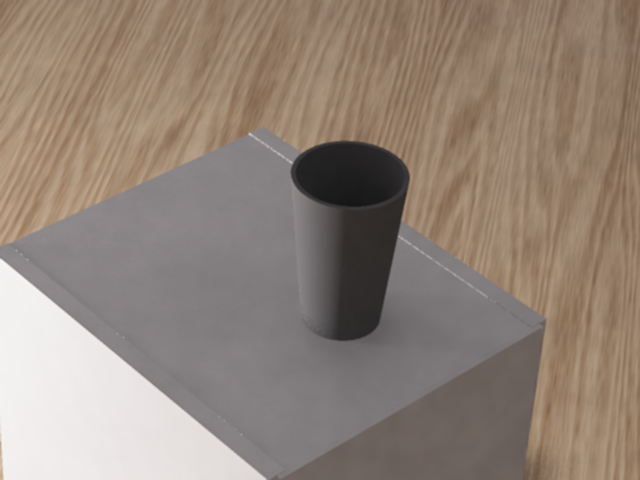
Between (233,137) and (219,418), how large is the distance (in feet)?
4.18

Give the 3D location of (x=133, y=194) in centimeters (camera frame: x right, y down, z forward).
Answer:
(-12.7, -3.1, 141.6)

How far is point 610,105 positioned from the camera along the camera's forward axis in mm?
2588

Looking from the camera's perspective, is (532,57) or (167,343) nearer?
(167,343)

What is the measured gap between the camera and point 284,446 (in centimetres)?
122.2

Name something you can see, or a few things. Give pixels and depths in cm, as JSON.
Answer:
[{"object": "cup", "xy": [346, 236], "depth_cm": 124.2}]

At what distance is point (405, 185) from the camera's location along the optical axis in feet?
4.10

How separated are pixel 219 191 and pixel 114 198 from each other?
7.2cm

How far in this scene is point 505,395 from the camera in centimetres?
133.3

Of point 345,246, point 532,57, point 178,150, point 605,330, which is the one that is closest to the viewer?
point 345,246

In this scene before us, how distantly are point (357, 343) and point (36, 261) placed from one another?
8.67 inches

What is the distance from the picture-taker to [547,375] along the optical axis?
7.116 ft

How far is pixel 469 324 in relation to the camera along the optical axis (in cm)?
132.1

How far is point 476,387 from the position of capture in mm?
1303

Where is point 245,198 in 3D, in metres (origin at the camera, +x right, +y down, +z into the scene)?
(-0.051, -0.028, 1.418)

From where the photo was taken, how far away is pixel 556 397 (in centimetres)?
214.2

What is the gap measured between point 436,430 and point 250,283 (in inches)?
6.16

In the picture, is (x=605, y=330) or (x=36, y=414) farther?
(x=605, y=330)
